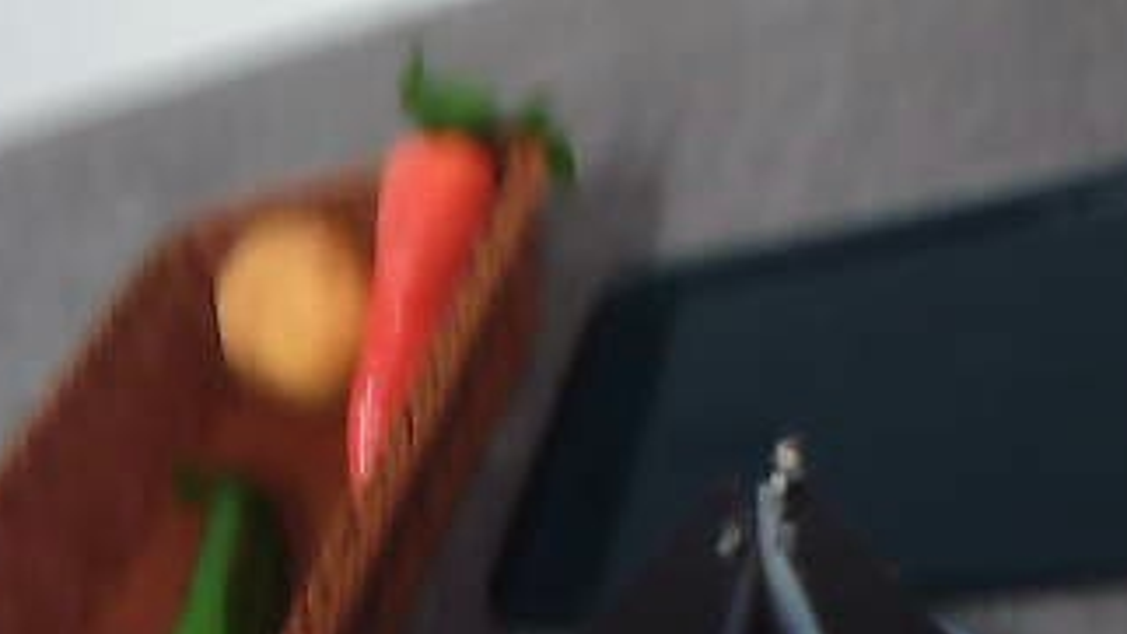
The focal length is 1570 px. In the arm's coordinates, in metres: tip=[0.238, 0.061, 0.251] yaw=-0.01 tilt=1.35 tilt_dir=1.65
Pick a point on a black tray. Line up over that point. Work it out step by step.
Black tray: pixel (1013, 380)
Spot straight below the gripper: below the picture
Gap right in the picture ≈ -0.006 m
Gap up in the picture ≈ 0.269 m
Picture right, in the arm's axes = (cos(yaw), sin(yaw)) = (cos(-0.01), sin(-0.01)) = (1.000, -0.010)
Picture up, in the arm's axes = (-sin(yaw), cos(yaw)) = (0.010, 1.000)
Move = gap right · picture right + gap up · picture up = -0.006 · (1.000, -0.010) + 0.269 · (0.010, 1.000) = (-0.003, 0.269) m
Target = tip + move = (0.238, 0.061) + (-0.003, 0.269) = (0.235, 0.330) m
Distance to move = √((-0.003)² + 0.269²) = 0.269 m
Lined up to begin with (within 0.02 m)? 0.269 ≥ 0.02, so no
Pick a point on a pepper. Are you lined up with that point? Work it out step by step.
Pepper: pixel (215, 621)
Spot straight below the gripper: below the picture
Gap right in the picture ≈ -0.255 m
Gap up in the picture ≈ 0.239 m
Picture right, in the arm's axes = (cos(yaw), sin(yaw)) = (cos(-0.01), sin(-0.01)) = (1.000, -0.010)
Picture up, in the arm's axes = (-sin(yaw), cos(yaw)) = (0.010, 1.000)
Move = gap right · picture right + gap up · picture up = -0.255 · (1.000, -0.010) + 0.239 · (0.010, 1.000) = (-0.253, 0.242) m
Target = tip + move = (0.238, 0.061) + (-0.253, 0.242) = (-0.015, 0.303) m
Distance to move = √((-0.253)² + 0.242²) = 0.350 m
Lined up (within 0.02 m)? 0.350 ≥ 0.02, so no
